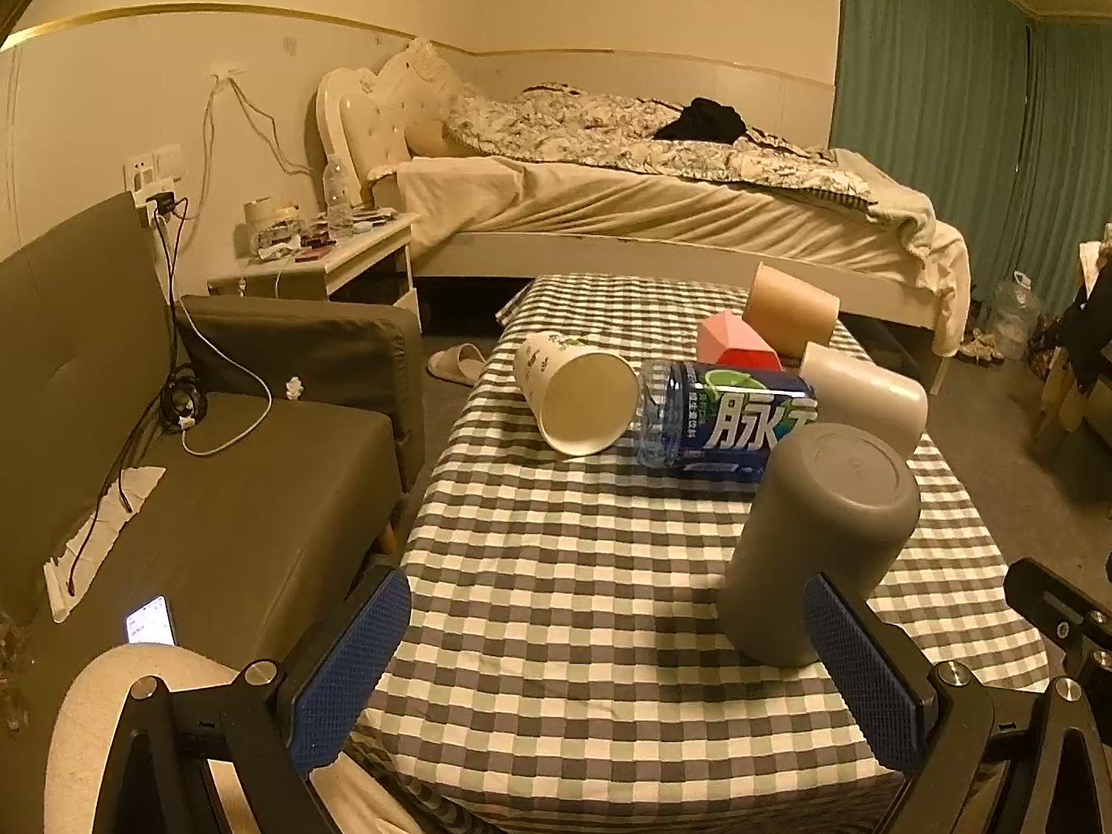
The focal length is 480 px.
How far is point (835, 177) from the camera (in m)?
1.12
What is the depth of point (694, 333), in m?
0.48
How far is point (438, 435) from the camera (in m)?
1.11
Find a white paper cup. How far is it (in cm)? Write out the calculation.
Pixel: (576, 391)
Endpoints: (530, 410), (627, 362)
Apparent size = √((627 − 530)² + (410 − 362)²) = 108 px
True size ≈ 6.6 cm
Distance = focal length × true size ÷ apparent size = 480 × 6.6 ÷ 108 = 29.3 cm
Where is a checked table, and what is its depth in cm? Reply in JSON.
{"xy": [591, 603], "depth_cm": 22.6}
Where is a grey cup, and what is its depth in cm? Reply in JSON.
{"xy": [819, 540], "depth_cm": 15.5}
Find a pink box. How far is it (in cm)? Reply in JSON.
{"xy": [732, 341], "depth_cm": 33.5}
